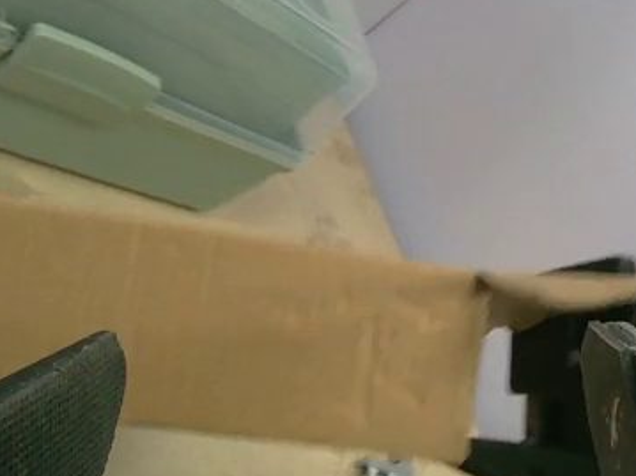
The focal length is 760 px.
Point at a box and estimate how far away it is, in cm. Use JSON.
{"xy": [176, 321], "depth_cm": 23.0}
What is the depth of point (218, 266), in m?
0.233
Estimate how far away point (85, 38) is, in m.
0.481
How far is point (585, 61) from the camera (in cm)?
89.3
